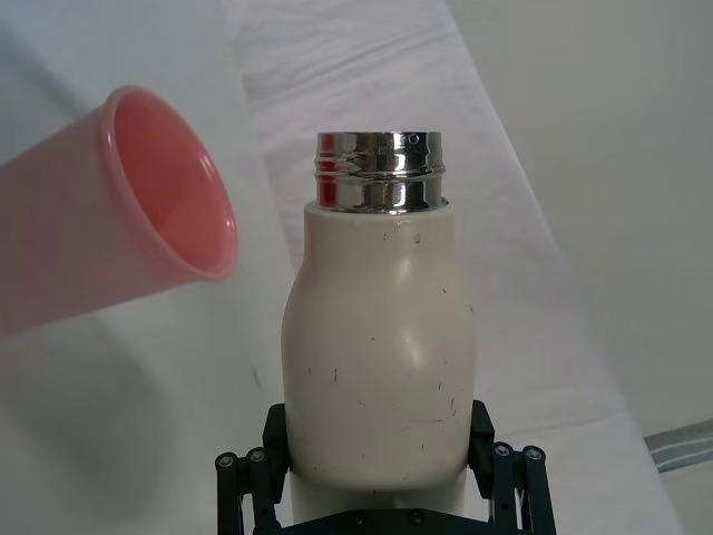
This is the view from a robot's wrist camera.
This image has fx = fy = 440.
nearer the camera? point (461, 240) or point (394, 297)
Point (394, 297)

Range to point (582, 340)? In mm, please.
493 millimeters

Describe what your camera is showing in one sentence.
A cream bottle with a shiny metal neck is between black gripper fingers, with a pink cup to its left and white cloth on a pale surface behind.

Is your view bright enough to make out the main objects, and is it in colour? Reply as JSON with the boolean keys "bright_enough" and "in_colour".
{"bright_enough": true, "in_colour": true}

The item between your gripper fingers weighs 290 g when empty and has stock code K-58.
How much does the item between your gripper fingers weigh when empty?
290 g

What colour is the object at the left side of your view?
Pink

